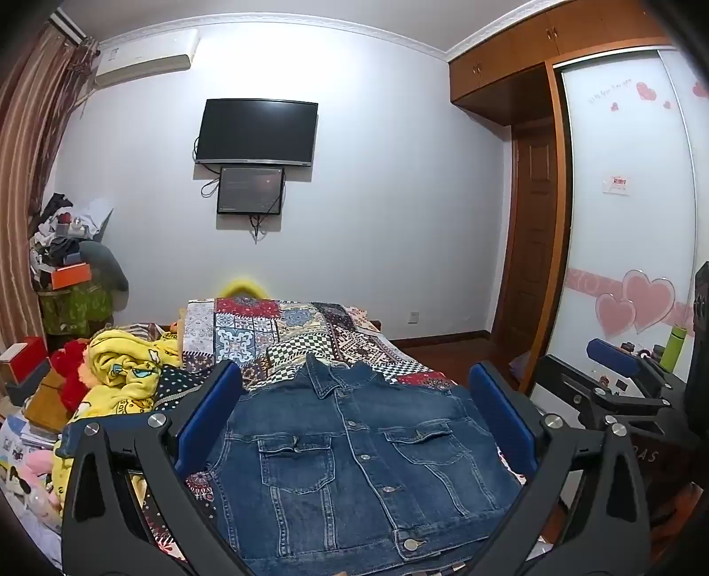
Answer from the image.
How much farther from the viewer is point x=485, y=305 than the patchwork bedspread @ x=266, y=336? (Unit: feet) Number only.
5.0
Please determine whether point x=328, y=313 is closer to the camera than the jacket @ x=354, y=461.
no
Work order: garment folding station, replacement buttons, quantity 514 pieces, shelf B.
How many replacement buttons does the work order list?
514 pieces
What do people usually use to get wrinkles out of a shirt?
An iron
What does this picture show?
A bedroom with a blue denim jacket laid out on a patchwork-covered bed, with a gripper's jaws in the foreground and two screens on the far wall.
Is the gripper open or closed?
Open
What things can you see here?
Denim jacket, patchwork bedspread, yellow cloth, two wall screens, air conditioner, curtain, wooden door, white sliding doors with pink hearts
